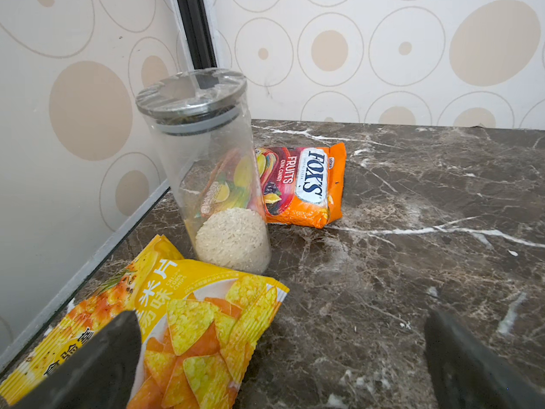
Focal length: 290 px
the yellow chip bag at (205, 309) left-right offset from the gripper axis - Left 5.0 centimetres.
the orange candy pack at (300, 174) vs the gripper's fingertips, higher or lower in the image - Higher.
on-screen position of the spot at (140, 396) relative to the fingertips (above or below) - Below.
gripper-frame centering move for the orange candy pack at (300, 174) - Right 1.8 centimetres; down 6.2 centimetres.
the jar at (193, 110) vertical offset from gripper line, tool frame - Up 4.1 centimetres.
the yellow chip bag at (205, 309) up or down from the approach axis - Down.
